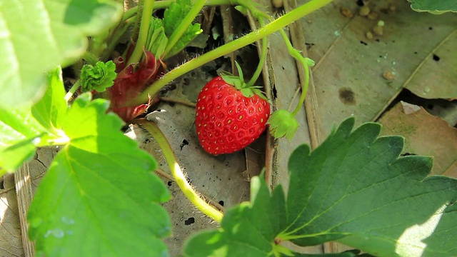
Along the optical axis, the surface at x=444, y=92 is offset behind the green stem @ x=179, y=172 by 64 mm.
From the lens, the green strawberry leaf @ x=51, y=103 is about 290 mm away.
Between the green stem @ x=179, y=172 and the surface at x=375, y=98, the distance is 116 mm.
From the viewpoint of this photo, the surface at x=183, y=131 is 374 mm away.
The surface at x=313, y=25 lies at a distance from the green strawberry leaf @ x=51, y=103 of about 164 mm.
